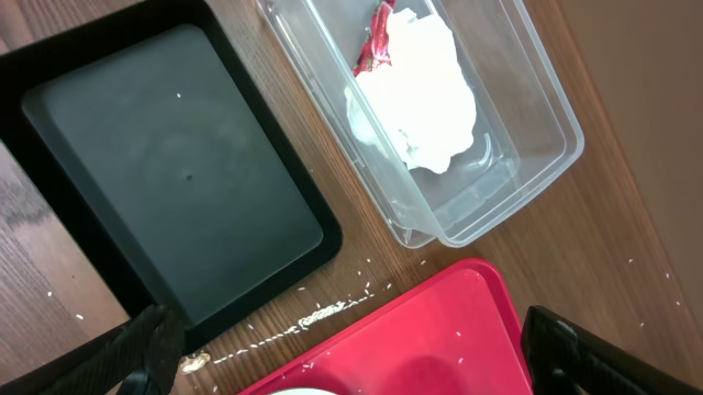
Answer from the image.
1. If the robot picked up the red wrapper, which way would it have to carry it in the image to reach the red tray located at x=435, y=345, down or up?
Down
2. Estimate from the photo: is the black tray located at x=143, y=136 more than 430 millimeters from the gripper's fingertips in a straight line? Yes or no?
No
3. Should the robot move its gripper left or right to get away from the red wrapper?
Left
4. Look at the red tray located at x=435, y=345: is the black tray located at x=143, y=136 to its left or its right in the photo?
Left
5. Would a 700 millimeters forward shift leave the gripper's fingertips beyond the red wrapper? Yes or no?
Yes
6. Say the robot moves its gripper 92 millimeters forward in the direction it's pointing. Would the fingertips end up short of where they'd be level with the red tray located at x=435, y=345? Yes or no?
Yes
